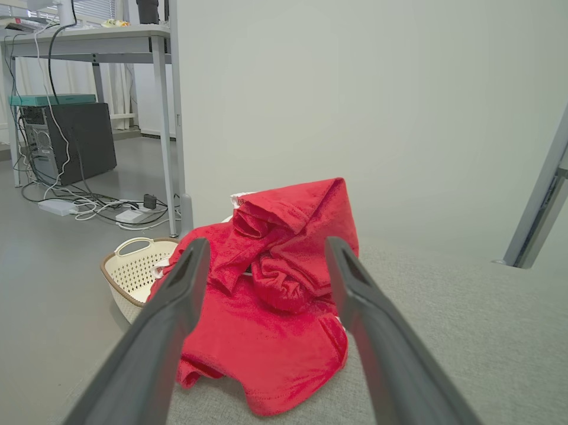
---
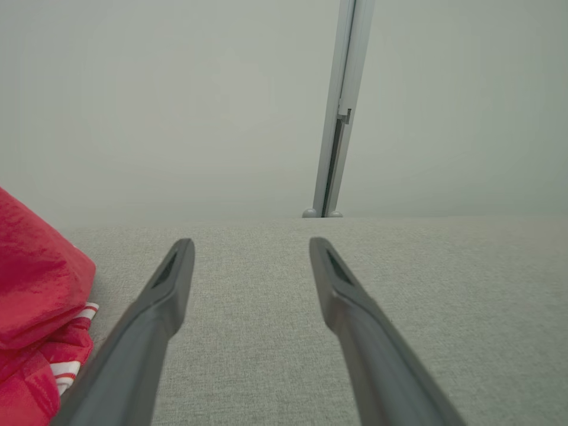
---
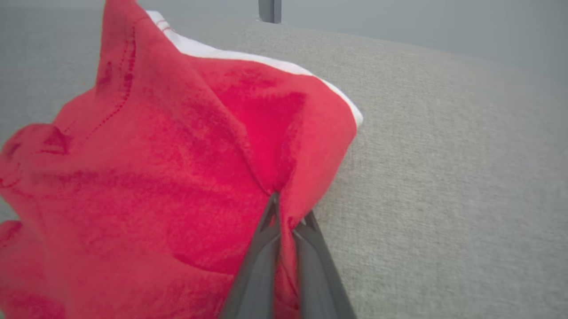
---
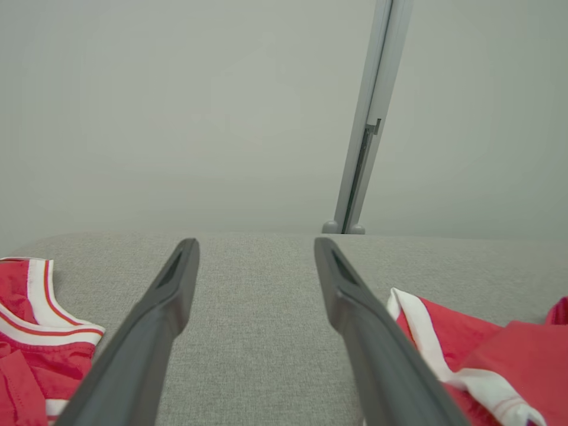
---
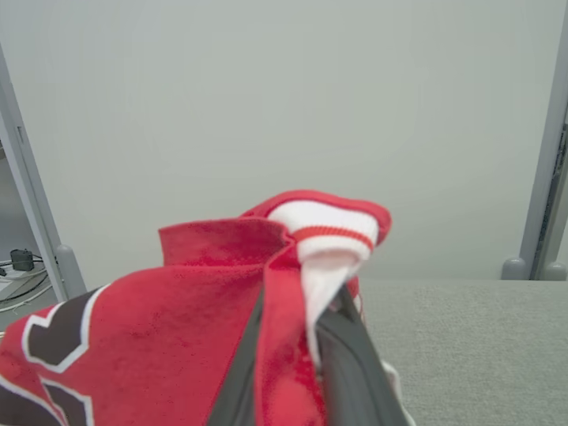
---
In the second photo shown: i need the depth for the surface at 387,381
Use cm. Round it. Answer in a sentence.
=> The surface at 387,381 lies at roughly 6 centimetres from the camera.
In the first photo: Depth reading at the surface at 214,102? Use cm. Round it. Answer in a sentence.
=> Relative to the camera, the surface at 214,102 sits at a depth of 88 centimetres.
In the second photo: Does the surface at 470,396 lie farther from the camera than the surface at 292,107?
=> no
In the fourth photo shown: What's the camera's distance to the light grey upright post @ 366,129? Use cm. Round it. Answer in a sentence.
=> The range from the camera to the light grey upright post @ 366,129 is 70 centimetres.
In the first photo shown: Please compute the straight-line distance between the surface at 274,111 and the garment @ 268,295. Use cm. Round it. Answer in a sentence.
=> The straight-line distance between the surface at 274,111 and the garment @ 268,295 is 67 centimetres.
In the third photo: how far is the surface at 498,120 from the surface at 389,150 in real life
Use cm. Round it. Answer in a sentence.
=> The Euclidean distance from the surface at 389,150 to the surface at 498,120 measures 12 centimetres.
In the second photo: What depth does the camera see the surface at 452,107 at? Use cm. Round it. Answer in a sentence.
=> The camera depth at the surface at 452,107 is 73 centimetres.
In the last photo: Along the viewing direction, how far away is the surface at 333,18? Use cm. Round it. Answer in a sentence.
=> The depth of the surface at 333,18 is 63 centimetres.
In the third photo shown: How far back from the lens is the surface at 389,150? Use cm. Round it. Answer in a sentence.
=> The surface at 389,150 appears at a camera distance of 16 centimetres.
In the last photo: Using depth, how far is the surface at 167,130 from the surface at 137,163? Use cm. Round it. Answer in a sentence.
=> The distance from the surface at 167,130 to the surface at 137,163 is 10 centimetres.
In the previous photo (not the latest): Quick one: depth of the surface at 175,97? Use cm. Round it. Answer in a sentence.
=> Relative to the camera, the surface at 175,97 sits at a depth of 62 centimetres.
